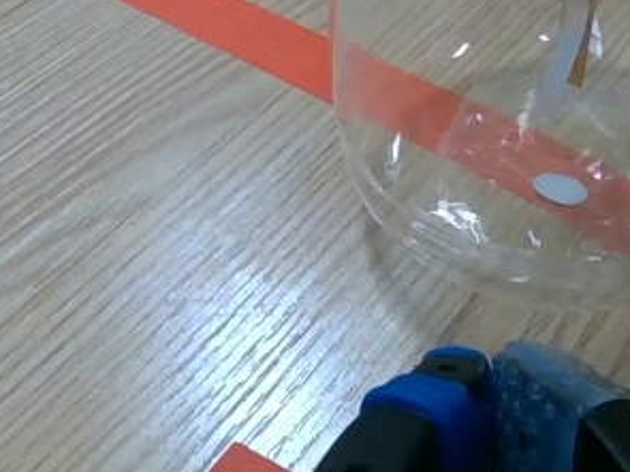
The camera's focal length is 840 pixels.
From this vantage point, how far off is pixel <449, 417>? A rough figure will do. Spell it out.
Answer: Ten centimetres.
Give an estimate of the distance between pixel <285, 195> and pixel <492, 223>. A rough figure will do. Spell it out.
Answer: Five centimetres.
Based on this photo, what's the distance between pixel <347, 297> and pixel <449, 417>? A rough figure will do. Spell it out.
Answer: Seven centimetres.
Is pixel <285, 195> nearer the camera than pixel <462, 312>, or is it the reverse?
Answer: Pixel <462, 312>.
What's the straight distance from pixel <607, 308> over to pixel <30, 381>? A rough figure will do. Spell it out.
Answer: Eleven centimetres.
